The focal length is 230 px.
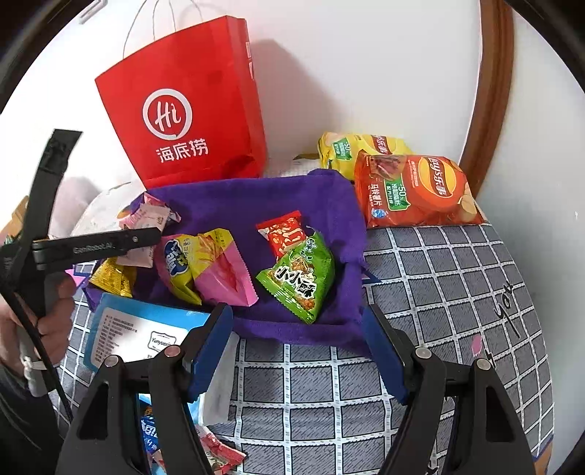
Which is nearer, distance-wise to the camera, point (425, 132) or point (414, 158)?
point (414, 158)

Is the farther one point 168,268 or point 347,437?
point 168,268

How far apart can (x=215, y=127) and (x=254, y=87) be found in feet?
0.334

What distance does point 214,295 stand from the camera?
196 millimetres

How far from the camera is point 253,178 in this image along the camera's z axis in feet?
1.003

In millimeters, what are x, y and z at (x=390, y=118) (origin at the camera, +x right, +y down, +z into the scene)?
(183, -256, 363)

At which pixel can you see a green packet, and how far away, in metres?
(300, 274), 0.205 metres

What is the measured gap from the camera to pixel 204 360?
7.3cm

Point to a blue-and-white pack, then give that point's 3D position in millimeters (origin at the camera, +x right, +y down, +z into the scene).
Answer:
[146, 329], at (-124, 67, 147)

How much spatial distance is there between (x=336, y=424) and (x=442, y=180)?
311 millimetres

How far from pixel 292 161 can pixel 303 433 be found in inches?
16.06

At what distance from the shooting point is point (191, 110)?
0.769 feet

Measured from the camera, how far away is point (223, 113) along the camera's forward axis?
24.5 centimetres

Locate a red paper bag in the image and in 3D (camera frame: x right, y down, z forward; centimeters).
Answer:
(190, 117), at (-14.4, -17.8, 24.2)

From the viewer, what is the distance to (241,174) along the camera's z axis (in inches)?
12.86

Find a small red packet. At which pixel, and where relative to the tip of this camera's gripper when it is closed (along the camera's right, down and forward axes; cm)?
[285, 234], offset (-1.4, -5.2, 12.0)

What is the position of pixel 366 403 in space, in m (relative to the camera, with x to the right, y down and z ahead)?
(0.059, 0.132, 0.153)

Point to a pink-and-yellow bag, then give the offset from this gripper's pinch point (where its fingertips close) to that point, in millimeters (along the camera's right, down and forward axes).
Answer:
[205, 267], offset (-86, -20, 66)

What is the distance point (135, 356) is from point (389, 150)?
419mm

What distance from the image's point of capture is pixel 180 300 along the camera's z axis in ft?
0.732

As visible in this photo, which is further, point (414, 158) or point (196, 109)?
point (414, 158)

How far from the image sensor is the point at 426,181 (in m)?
0.254
